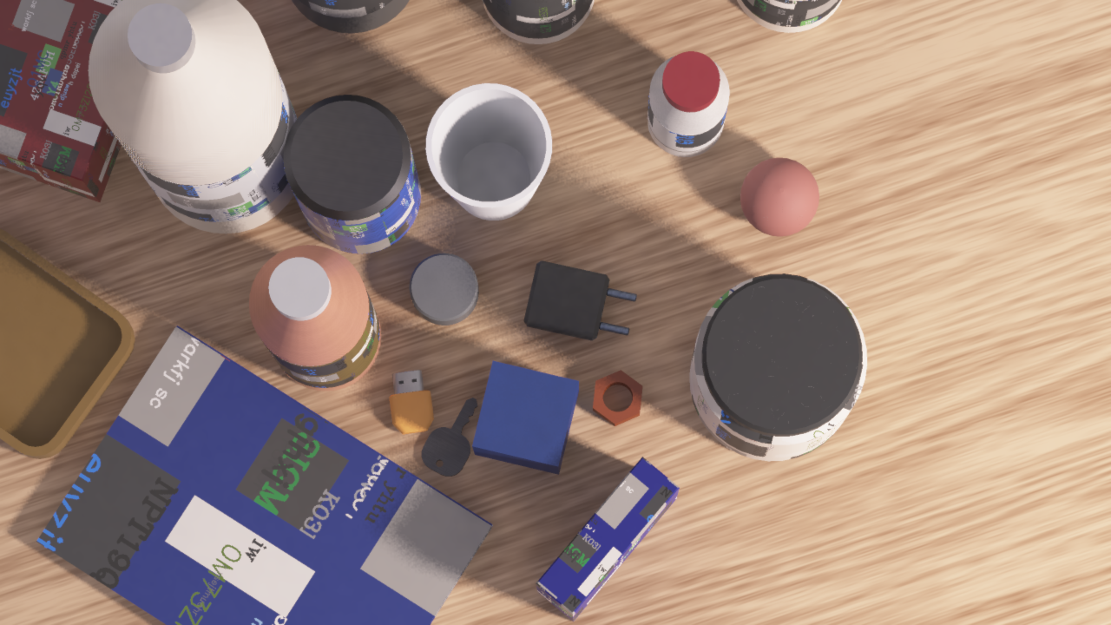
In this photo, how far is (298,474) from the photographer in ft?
6.404

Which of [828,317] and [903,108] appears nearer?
[828,317]

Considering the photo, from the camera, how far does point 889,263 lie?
6.484 feet

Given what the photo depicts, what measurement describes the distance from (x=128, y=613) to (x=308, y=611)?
3.88 inches

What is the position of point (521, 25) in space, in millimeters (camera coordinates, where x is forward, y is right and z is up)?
(1952, -19, 155)

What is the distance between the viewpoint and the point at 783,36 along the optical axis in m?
1.994

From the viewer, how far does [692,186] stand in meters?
1.983

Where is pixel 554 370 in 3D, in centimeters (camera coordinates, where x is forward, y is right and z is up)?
(197.0, -0.1, -3.1)

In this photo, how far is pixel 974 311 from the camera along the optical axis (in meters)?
1.972

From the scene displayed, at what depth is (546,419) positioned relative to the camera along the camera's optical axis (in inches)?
75.56

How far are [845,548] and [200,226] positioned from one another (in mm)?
391

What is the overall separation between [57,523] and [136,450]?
0.058m

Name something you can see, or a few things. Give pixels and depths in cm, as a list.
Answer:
- can [352, 174]: 186.2 cm
- key [450, 444]: 196.1 cm

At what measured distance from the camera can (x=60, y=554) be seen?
1.947 meters

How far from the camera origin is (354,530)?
1.948 m

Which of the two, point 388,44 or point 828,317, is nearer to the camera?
point 828,317

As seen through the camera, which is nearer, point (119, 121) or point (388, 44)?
point (119, 121)

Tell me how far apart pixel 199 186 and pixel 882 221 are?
0.389 m
